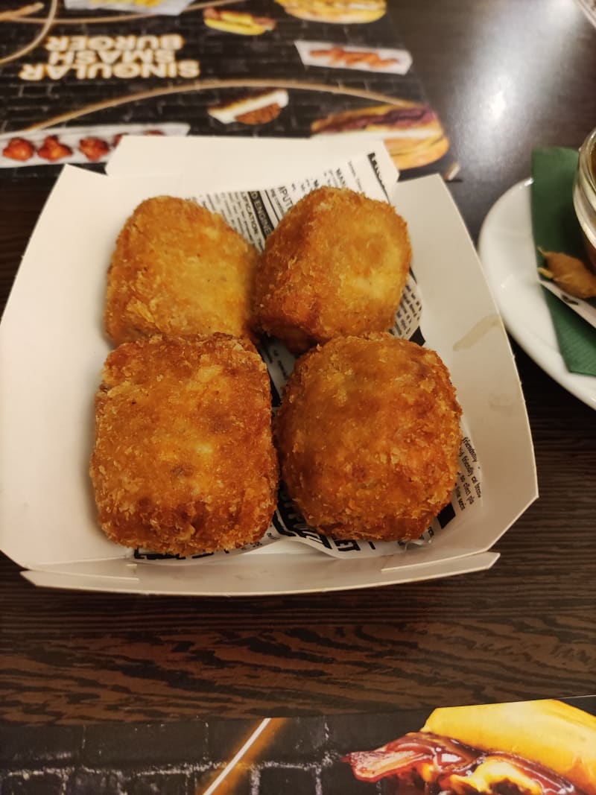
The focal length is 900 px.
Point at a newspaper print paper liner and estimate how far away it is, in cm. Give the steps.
Position in the image: (280, 369)
Edge pixels: (296, 182), (356, 554)
Apparent span = sqrt((356 - 296)^2 + (554 - 182)^2) = 377 px
Actual span ≈ 10.7 cm
Distance from the camera = focal length * actual span / apparent span = 900 * 10.7 / 377 = 25.5 cm
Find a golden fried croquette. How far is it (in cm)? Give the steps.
Position in the image: (183, 445)
Edge pixels: (183, 553), (185, 339)
Apparent span = sqrt((185 - 183)^2 + (553 - 339)^2) = 214 px
Actual span ≈ 5.1 cm
Distance from the camera = focal length * actual span / apparent span = 900 * 5.1 / 214 = 21.4 cm
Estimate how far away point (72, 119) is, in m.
0.309
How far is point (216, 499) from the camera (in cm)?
20.8
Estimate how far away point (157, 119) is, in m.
0.314
